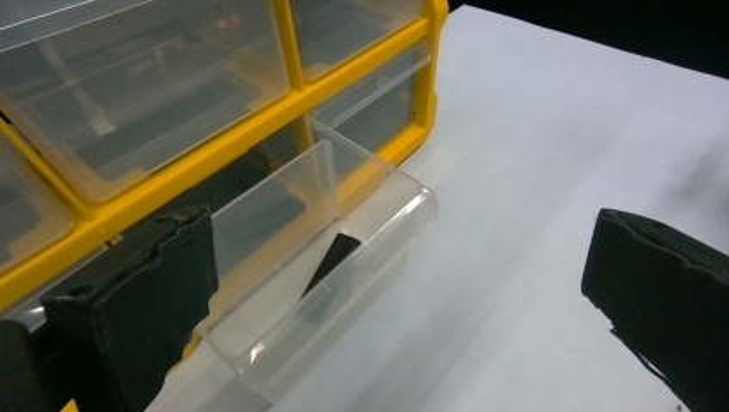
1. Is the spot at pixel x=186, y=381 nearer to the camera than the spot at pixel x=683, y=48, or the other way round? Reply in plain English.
The spot at pixel x=186, y=381, I think.
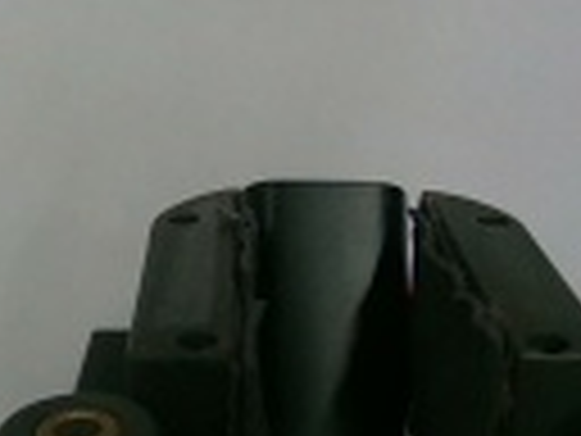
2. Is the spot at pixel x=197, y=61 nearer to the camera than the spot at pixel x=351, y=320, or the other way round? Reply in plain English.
The spot at pixel x=351, y=320, I think.
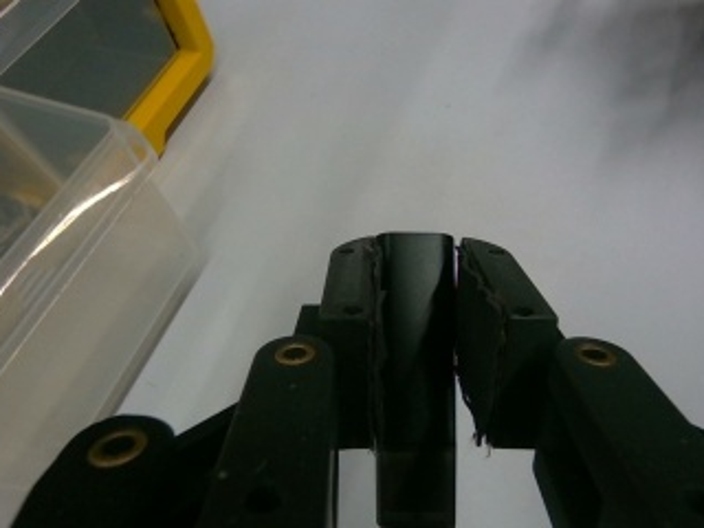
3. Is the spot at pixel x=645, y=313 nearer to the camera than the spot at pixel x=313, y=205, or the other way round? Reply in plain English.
The spot at pixel x=645, y=313, I think.
